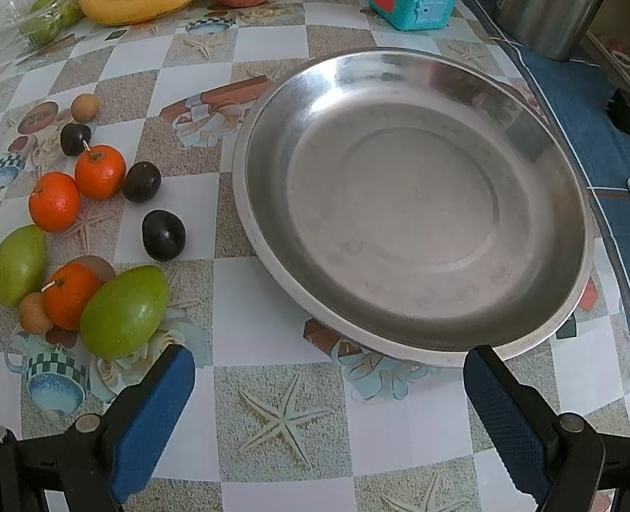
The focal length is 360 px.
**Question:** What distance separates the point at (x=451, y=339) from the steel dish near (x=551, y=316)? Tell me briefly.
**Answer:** 2 in or so.

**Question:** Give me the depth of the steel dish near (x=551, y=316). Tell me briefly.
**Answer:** 6 in, roughly.

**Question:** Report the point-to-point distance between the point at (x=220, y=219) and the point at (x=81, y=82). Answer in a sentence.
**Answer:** That's roughly 9 in.

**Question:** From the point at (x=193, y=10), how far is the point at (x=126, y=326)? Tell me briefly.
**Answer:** Approximately 14 in.

